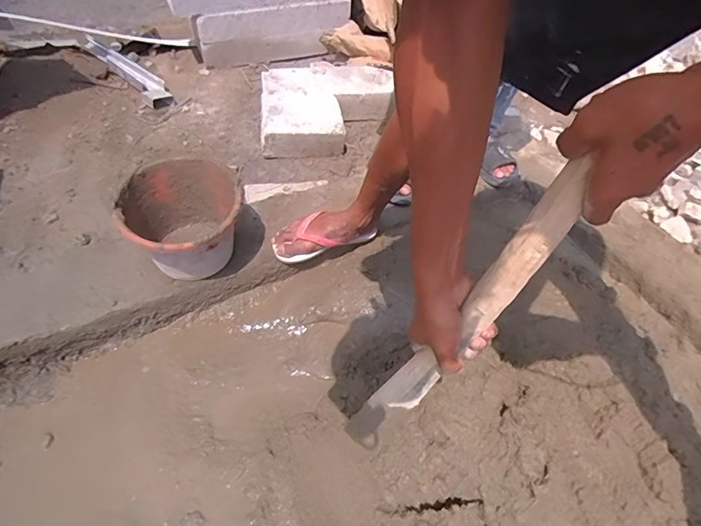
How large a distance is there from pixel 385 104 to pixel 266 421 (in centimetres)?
107.2

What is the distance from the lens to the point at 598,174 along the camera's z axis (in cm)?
31.8

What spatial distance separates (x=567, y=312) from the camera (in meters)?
0.865

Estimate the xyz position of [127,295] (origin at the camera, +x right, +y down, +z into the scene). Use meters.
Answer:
(-0.428, 0.063, 0.838)

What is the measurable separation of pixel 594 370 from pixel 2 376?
1.063 meters

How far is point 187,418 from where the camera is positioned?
80.7 cm

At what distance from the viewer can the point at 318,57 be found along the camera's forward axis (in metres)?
1.711

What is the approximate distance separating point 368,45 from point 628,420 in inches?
55.40

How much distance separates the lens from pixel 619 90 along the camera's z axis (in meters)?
0.294

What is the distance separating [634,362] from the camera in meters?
0.793

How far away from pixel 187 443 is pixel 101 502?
0.492 ft

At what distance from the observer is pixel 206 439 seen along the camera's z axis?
30.82 inches

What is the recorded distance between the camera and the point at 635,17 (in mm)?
431

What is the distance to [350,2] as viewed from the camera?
1667 mm

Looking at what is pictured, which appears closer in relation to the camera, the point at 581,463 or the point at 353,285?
the point at 581,463

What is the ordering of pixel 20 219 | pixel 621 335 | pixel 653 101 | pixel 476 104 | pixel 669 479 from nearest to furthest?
pixel 653 101 < pixel 476 104 < pixel 669 479 < pixel 621 335 < pixel 20 219

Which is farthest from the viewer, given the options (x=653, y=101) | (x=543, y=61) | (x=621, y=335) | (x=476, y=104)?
(x=621, y=335)

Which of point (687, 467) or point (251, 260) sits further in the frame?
point (251, 260)

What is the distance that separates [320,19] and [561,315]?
4.560 ft

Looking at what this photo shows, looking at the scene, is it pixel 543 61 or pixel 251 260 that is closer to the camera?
pixel 543 61

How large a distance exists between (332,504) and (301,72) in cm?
130.6

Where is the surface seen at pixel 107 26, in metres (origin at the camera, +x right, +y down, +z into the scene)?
(-0.951, -0.923, 1.705)

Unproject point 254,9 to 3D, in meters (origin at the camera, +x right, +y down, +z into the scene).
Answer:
(-0.338, -0.892, 1.533)
